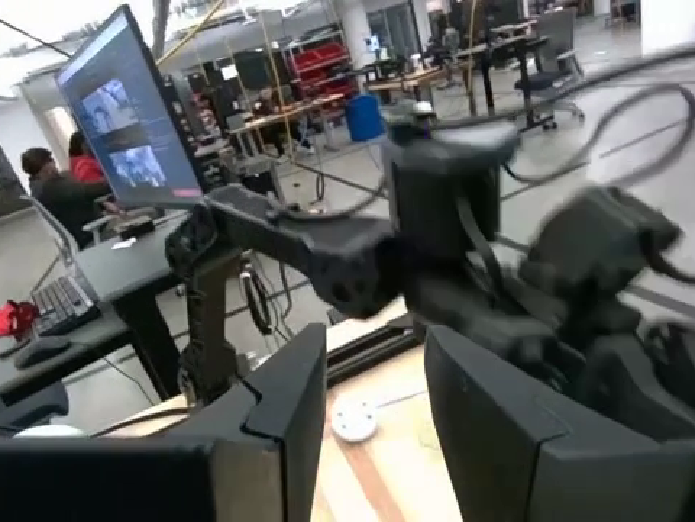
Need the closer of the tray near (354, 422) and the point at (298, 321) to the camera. tray near (354, 422)
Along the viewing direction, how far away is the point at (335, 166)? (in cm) 570
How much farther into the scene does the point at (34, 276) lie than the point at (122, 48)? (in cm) 302
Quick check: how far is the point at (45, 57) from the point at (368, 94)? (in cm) 348
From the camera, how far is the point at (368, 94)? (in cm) 578
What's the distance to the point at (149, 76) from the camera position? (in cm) 92
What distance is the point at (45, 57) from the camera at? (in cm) 457
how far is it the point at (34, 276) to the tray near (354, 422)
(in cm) 428
